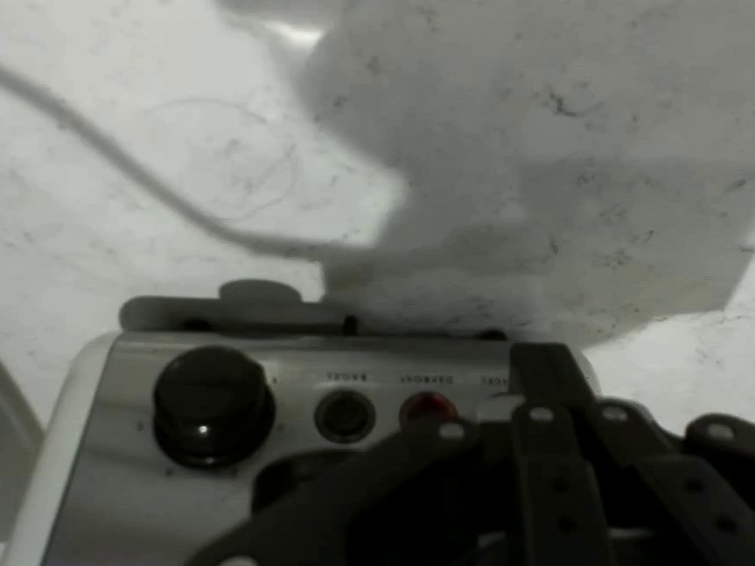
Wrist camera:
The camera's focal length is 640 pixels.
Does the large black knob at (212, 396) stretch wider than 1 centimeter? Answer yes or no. Yes
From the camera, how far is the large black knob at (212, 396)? 15.6 centimeters
